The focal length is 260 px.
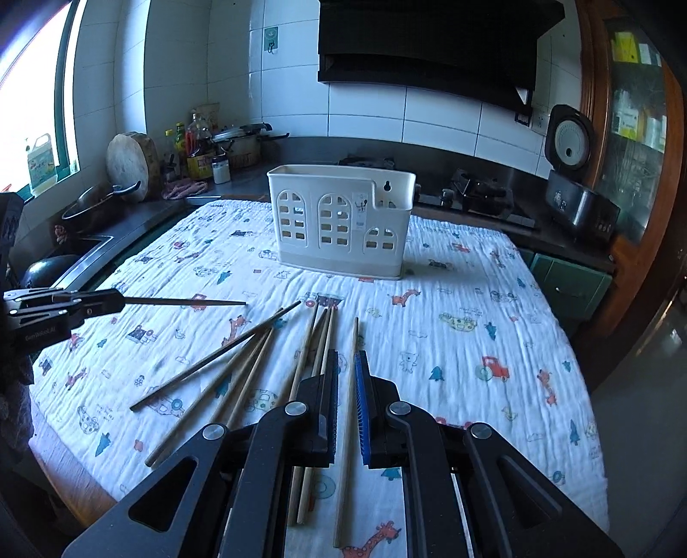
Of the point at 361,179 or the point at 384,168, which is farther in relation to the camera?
the point at 384,168

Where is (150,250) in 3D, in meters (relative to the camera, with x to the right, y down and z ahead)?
(-0.401, -0.088, 0.443)

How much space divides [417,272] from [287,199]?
0.723 ft

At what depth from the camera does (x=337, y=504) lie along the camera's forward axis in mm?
152

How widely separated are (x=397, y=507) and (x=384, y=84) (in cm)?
124.5

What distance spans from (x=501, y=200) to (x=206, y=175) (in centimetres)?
109.0

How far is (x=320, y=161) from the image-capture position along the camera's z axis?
108.4 centimetres

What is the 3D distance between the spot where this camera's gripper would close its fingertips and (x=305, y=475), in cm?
11.3

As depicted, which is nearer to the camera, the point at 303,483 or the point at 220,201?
the point at 303,483

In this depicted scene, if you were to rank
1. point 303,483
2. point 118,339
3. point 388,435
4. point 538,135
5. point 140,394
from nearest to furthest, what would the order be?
point 388,435
point 303,483
point 140,394
point 118,339
point 538,135

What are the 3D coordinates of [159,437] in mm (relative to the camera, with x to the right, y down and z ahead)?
(-171, 136, 175)

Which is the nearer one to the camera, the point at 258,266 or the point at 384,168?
the point at 258,266

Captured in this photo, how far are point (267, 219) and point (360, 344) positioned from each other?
0.382 m

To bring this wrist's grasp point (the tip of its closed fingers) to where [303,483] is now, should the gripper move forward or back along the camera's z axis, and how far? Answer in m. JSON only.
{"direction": "forward", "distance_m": 0.031}

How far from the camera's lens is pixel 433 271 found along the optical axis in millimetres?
399

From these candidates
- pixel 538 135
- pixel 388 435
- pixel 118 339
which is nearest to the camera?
pixel 388 435

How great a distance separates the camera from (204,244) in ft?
1.496

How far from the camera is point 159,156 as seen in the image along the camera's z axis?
0.764 metres

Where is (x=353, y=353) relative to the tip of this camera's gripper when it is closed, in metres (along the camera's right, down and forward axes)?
(0.010, 0.026, 0.137)

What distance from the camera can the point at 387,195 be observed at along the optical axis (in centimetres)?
35.6

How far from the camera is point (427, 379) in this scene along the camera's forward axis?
244 millimetres

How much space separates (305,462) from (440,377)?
0.215 m

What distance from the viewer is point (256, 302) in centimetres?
32.8

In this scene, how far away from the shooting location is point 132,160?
2.065ft

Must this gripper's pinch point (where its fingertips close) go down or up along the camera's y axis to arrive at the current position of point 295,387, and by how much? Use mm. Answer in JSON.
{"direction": "down", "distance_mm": 49}

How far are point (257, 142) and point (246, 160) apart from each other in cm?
9.8

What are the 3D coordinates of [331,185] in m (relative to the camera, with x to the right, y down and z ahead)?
(-0.014, -0.130, 0.305)
